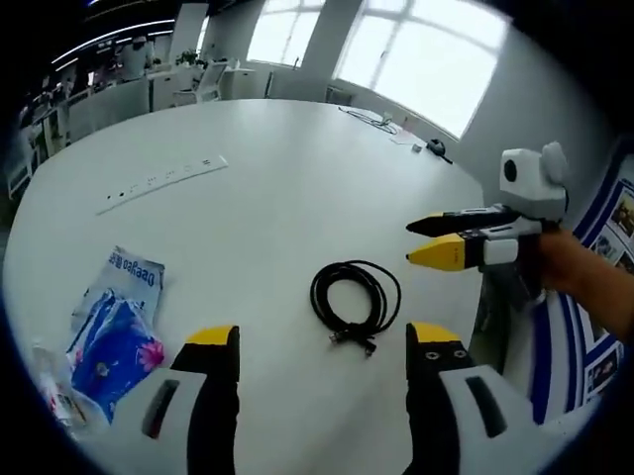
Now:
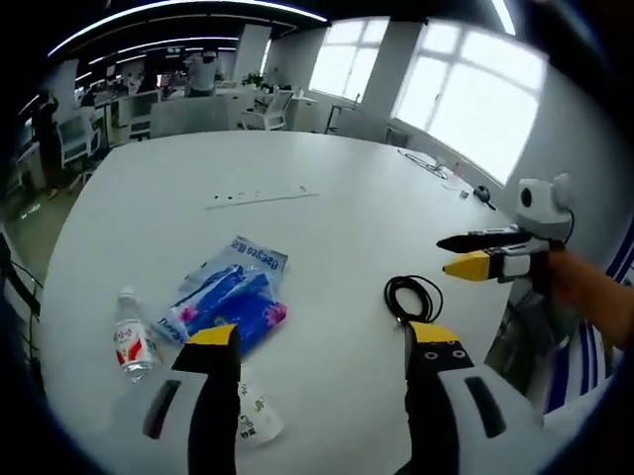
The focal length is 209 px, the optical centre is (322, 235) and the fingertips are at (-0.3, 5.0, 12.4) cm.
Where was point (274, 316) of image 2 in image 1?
[150, 358]
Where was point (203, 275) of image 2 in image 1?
[86, 307]
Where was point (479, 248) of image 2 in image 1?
[454, 231]
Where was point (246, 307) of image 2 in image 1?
[121, 348]
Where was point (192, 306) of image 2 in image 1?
[81, 349]
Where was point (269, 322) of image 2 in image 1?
[146, 366]
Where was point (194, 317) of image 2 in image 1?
[76, 367]
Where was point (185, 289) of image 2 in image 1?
[75, 327]
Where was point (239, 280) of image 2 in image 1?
[110, 311]
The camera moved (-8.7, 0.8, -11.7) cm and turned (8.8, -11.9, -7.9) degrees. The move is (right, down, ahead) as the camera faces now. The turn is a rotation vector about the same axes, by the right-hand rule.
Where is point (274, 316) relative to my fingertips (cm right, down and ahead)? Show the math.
Match in image 1: (150, 358)
Lens distortion: too large to triangulate
Estimated depth: about 24.7 cm
Right of the camera: about -6.1 cm
Down from the camera: about 10.3 cm
From the fingertips = (right, down, depth) - fingertips = (-6.1, 10.3, 24.7) - (-0.3, 5.0, 12.4) = (-5.8, 5.3, 12.3) cm
If I closed now, would that point be between the fingertips? no
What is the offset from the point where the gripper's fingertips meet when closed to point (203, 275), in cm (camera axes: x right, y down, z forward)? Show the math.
Match in image 1: (86, 307)
Lens distortion: too large to triangulate
Estimated depth: about 27.1 cm
Right of the camera: about -17.7 cm
Down from the camera: about 6.0 cm
From the fingertips = (right, down, depth) - fingertips = (-17.7, 6.0, 27.1) - (-0.3, 5.0, 12.4) = (-17.4, 1.0, 14.7) cm
If I closed now, would that point be between the fingertips? no
